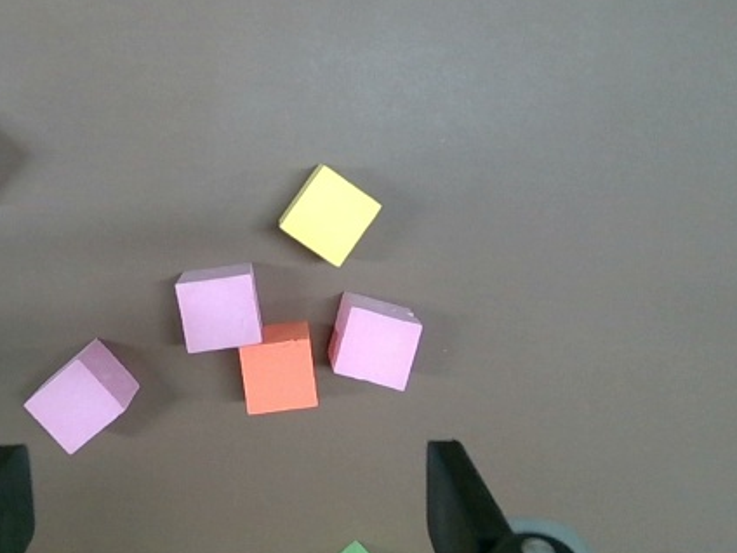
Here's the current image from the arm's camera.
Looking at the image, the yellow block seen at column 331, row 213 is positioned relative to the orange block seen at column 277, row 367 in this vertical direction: up.
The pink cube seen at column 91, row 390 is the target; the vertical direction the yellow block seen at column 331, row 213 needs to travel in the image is down.
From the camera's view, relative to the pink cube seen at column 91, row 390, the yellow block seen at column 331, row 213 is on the right.
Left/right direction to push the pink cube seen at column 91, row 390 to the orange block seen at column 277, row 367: right.
